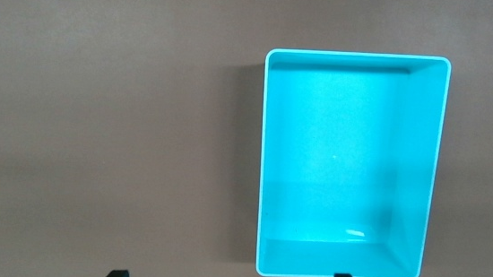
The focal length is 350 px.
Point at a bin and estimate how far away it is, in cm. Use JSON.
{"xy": [350, 165], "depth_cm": 58.4}
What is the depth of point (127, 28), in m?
0.55
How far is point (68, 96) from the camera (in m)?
0.57
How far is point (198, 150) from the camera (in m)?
0.58
